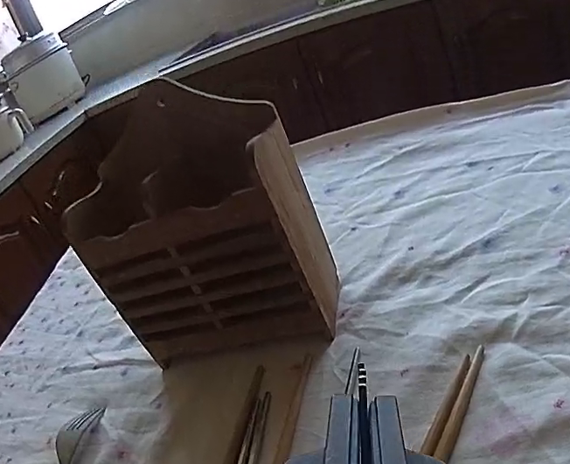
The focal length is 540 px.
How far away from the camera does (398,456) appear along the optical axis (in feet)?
0.307

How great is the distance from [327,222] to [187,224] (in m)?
0.183

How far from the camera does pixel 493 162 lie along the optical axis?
0.452 meters

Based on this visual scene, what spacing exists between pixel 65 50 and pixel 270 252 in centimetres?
185.4

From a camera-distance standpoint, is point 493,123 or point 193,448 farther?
point 493,123

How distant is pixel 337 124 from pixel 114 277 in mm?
1130

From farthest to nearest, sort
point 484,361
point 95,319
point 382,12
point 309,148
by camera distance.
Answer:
point 382,12
point 309,148
point 95,319
point 484,361

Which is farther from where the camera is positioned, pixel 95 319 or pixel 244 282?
pixel 95 319

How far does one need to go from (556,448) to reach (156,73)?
1.519m

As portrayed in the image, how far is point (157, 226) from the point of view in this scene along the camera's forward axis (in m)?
0.321

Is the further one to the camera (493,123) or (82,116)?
(82,116)

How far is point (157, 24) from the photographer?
6.359 ft

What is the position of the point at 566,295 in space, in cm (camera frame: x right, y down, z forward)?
(16.7, 3.7, 28.9)

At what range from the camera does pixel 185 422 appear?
0.332 metres

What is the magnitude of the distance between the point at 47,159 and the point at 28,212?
0.172 metres

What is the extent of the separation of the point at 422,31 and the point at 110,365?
1.087 m

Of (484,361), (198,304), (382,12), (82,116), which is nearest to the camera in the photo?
(484,361)

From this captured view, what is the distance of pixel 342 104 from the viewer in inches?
53.92

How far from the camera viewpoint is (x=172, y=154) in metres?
0.361

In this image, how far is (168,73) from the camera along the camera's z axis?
1.438 meters

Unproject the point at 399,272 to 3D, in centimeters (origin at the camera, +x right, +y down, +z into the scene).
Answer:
(8.1, 2.9, 37.5)

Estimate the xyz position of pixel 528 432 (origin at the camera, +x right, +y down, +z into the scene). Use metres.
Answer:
(0.116, 0.096, 0.228)

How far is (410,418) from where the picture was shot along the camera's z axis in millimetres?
267
